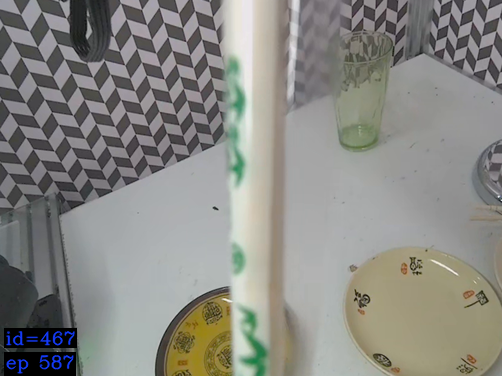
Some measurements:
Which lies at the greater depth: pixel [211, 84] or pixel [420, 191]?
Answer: It's pixel [211, 84].
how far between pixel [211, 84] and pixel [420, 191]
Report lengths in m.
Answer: Roughly 0.350m.
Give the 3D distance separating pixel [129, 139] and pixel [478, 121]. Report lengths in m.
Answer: It comes to 0.550m.
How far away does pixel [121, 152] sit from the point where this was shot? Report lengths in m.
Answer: Pixel [121, 152] sits about 0.667m away.
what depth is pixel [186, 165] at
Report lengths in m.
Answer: It's 0.669m away.
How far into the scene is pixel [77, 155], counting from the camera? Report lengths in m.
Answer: Its depth is about 0.636m.
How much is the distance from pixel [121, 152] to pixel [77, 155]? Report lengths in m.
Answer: About 0.069m apart.
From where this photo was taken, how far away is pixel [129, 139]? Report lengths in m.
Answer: 0.658m or so.
